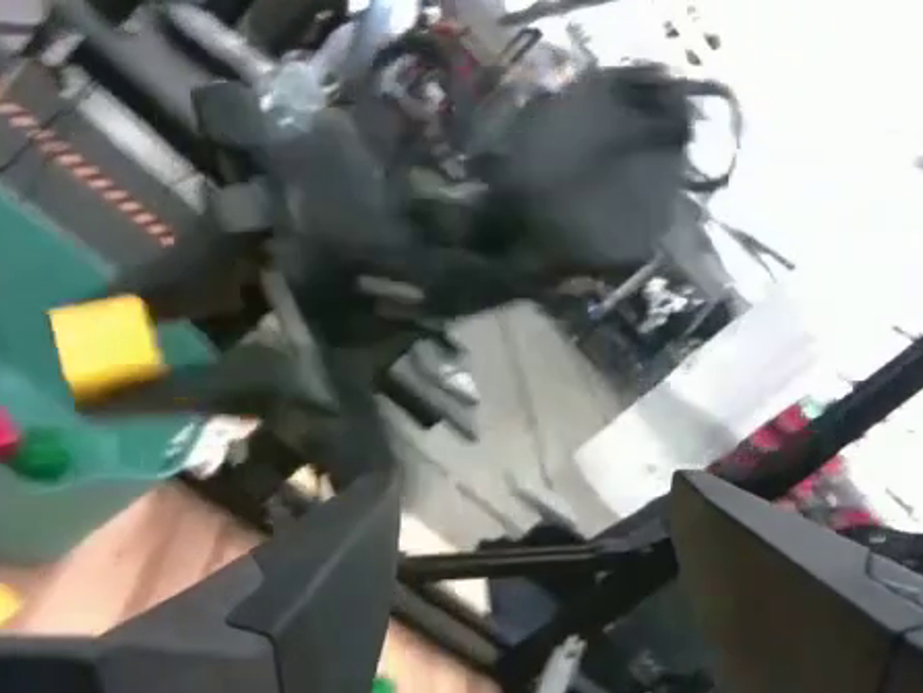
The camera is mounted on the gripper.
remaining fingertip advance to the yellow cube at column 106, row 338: 15 cm
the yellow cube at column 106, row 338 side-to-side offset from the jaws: left: 15 cm
